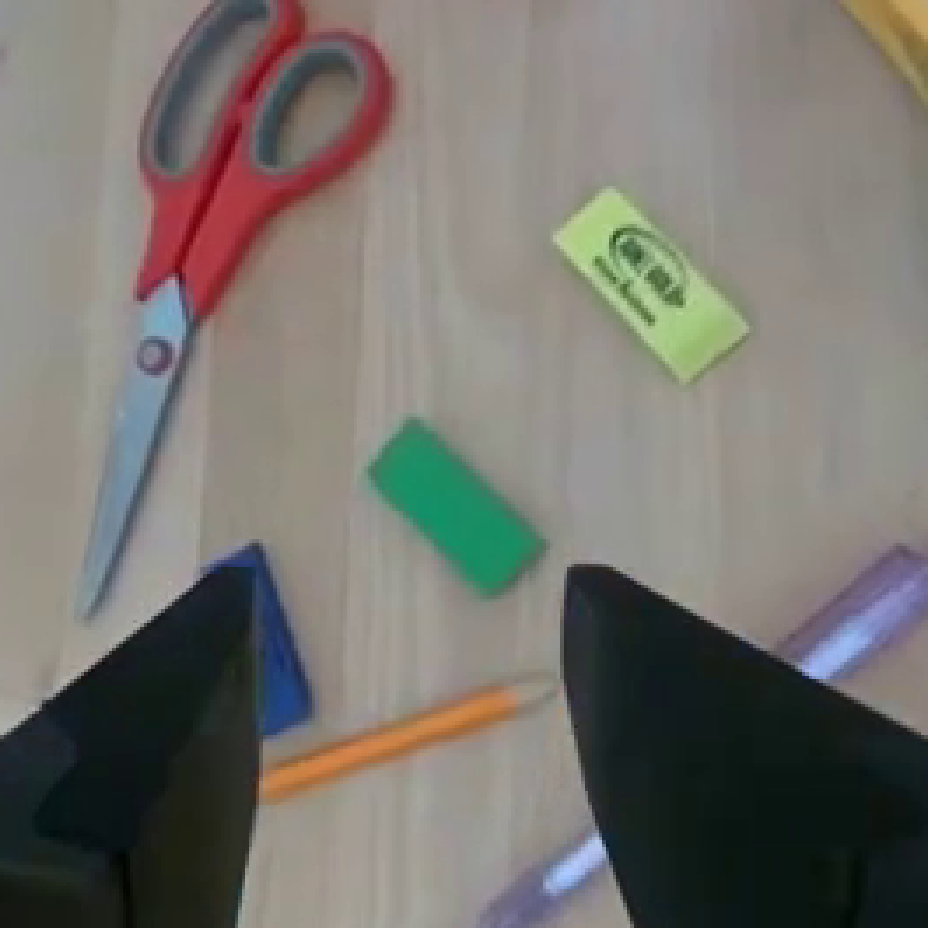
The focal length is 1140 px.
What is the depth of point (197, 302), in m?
0.326
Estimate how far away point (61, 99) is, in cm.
37.5
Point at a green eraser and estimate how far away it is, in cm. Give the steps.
Location: (449, 506)
Edges: (385, 441), (521, 577)
Size in pixels = sqrt((521 - 385)^2 + (577 - 441)^2) = 192 px
Physical size: about 4.9 cm
Distance = focal length * physical size / size in pixels = 1140 * 4.9 / 192 = 29.1 cm
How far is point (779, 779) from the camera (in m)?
0.066
